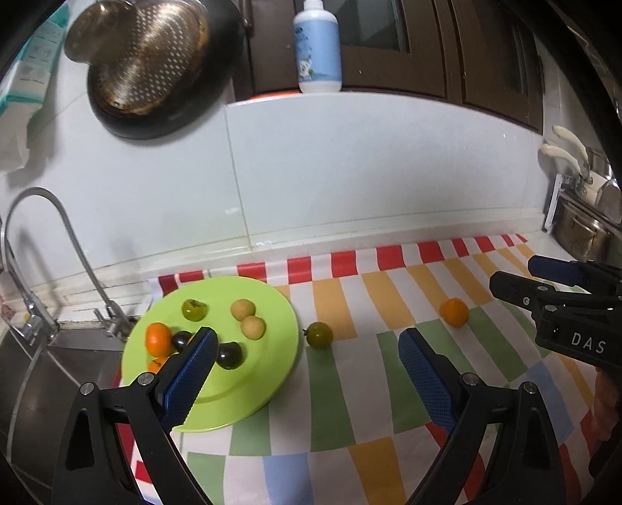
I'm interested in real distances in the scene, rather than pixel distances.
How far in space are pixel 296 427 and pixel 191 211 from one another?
0.295 metres

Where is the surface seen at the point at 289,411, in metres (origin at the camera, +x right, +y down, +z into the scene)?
(-0.017, 0.132, 0.183)

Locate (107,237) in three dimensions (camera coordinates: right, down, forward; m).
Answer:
(-0.336, -0.044, 0.293)

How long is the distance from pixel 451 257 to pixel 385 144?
213 mm

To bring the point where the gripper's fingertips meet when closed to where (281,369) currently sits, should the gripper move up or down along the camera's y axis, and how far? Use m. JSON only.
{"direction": "down", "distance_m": 0.063}

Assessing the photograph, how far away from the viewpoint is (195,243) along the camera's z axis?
33.1 cm

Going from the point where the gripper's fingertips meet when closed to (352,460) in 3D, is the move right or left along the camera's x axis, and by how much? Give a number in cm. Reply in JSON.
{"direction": "right", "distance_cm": 3.5}

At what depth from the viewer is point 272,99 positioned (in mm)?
239

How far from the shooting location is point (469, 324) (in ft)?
0.778

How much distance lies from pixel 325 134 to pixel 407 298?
0.236 meters

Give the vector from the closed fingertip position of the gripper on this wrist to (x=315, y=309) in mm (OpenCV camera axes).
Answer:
(9, 21, 160)

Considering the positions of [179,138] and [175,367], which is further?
[179,138]

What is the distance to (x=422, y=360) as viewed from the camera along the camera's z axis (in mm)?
82

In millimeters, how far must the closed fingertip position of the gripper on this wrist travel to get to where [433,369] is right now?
74

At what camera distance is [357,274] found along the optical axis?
0.338 meters

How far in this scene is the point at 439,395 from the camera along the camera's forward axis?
0.066 meters

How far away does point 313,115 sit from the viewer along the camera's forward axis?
0.846 feet

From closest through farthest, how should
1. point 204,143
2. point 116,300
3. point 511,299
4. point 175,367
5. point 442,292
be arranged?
point 175,367, point 511,299, point 204,143, point 442,292, point 116,300

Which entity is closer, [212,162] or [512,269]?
[212,162]

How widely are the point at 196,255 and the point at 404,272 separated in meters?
0.314

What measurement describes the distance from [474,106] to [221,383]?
2.006ft

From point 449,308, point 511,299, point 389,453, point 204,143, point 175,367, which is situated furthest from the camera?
point 204,143

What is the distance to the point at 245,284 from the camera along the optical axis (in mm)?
312

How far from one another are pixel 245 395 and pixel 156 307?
0.625 feet

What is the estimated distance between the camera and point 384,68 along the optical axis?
276 millimetres

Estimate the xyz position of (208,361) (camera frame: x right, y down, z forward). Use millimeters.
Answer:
(-45, 44, 95)

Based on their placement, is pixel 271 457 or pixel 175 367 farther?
pixel 271 457
